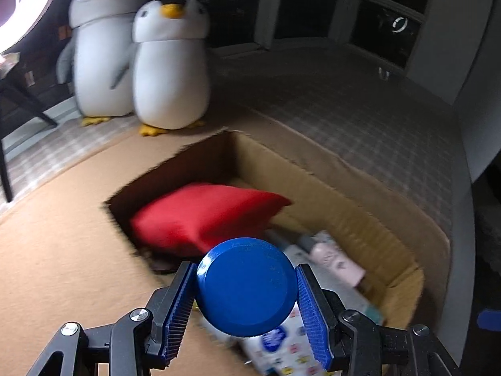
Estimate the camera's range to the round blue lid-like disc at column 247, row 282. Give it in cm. approx. 11.2 cm
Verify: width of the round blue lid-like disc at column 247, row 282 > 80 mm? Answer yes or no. no
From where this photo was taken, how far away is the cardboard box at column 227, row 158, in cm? approx. 30.5 cm
